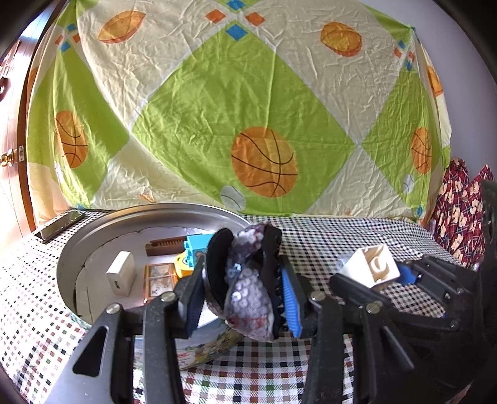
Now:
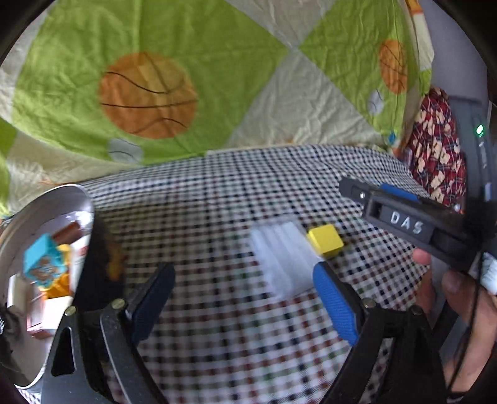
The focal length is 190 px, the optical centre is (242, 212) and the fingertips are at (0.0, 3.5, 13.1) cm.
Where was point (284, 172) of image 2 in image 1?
[347, 234]
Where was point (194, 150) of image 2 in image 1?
[283, 211]
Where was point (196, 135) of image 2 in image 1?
[289, 200]
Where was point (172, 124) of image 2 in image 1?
[278, 187]
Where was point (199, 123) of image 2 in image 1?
[295, 191]
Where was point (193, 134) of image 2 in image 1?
[288, 199]
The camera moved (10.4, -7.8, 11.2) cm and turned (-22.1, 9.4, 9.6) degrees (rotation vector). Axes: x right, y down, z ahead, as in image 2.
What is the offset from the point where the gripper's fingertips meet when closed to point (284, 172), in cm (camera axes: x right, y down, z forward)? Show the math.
Same point in image 1: (347, 234)
Lens distortion: too large to triangulate
Estimated depth ≈ 30.4 cm
Right of the camera ≈ 6.9 cm
Down from the camera ≈ -6.5 cm
From the fingertips = (right, down, depth) − fingertips = (6.9, -6.5, 30.4) − (0.0, 3.5, 13.1) = (6.9, -10.0, 17.3) cm
Between the fingers? no
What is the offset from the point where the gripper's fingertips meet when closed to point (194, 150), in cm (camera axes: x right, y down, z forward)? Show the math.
Same point in image 1: (283, 211)
Lens distortion: too large to triangulate
Estimated depth ≈ 33.3 cm
Right of the camera ≈ -9.1 cm
Down from the camera ≈ -11.5 cm
From the fingertips = (right, down, depth) − fingertips = (-9.1, -11.5, 33.3) − (0.0, 3.5, 13.1) = (-9.1, -15.0, 20.2) cm
Between the fingers? no
